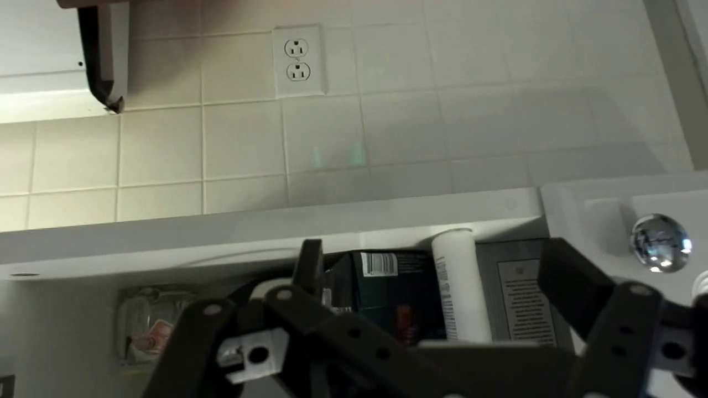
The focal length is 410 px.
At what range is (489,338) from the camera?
28.2cm

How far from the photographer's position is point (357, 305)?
305mm

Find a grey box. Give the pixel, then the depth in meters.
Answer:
(523, 298), 0.342 meters

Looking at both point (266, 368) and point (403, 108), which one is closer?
point (266, 368)

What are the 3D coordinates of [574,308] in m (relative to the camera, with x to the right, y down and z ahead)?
(0.072, 0.035, 0.135)

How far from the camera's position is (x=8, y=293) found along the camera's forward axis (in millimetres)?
281

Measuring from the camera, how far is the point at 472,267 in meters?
0.28

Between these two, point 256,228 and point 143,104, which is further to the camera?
point 143,104

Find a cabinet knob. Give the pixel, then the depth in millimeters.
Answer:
[660,244], 221 millimeters

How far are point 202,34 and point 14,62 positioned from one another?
0.750 ft

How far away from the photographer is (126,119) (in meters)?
0.56

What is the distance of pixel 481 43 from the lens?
612mm

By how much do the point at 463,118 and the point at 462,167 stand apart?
7.4cm

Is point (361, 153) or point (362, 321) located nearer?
point (362, 321)

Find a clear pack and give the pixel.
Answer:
[150, 331]

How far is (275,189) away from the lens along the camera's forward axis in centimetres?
54.7

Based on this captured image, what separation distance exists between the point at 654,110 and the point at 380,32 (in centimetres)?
41.8

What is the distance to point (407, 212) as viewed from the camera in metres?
0.24

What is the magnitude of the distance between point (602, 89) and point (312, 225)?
562 millimetres

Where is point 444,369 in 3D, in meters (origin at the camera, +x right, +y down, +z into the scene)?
(0.018, 0.036, 0.086)

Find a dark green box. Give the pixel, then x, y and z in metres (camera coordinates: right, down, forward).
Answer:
(398, 281), at (0.034, 0.065, 0.329)
